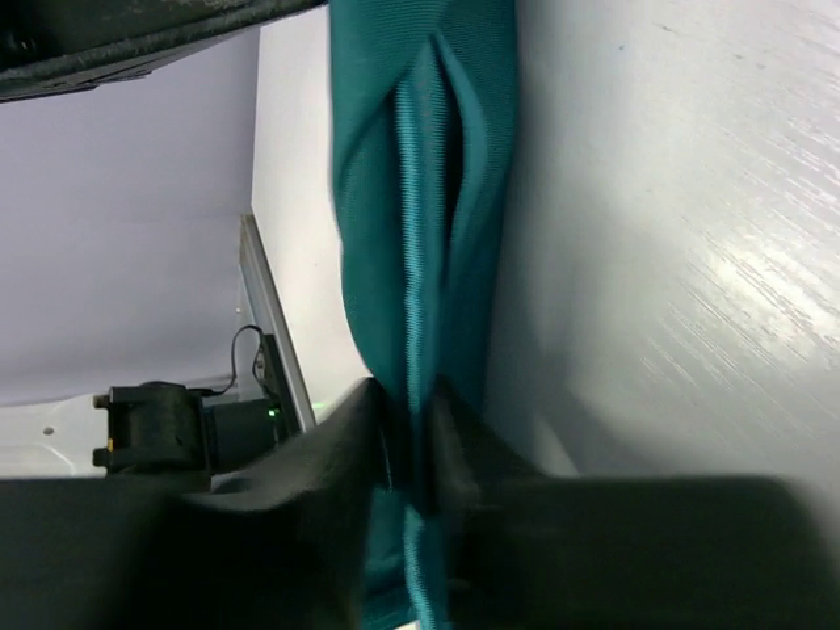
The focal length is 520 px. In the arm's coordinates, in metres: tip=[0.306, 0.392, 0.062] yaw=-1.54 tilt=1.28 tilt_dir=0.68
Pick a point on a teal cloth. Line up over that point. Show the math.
Teal cloth: pixel (424, 68)
Going straight down, the gripper lands at: (503, 378)
Gap right in the picture ≈ 0.029 m, after correcting for the viewing angle (in raw pixels, the point is left of the landing spot)
Gap up in the picture ≈ 0.077 m
Picture right, in the arm's axes = (cos(yaw), sin(yaw)) = (cos(-1.54), sin(-1.54)) = (0.031, -1.000)
Picture up, in the arm's axes = (-sin(yaw), cos(yaw)) = (1.000, 0.031)
Move = gap right * picture right + gap up * picture up = 0.029 * (0.031, -1.000) + 0.077 * (1.000, 0.031) = (0.078, -0.027) m
Goal = tip + move = (0.306, 0.392) + (0.078, -0.027) = (0.384, 0.365) m
Length of the move = sqrt(0.078^2 + (-0.027)^2) = 0.083 m
Lined up already (within 0.02 m)? 0.083 >= 0.02, so no
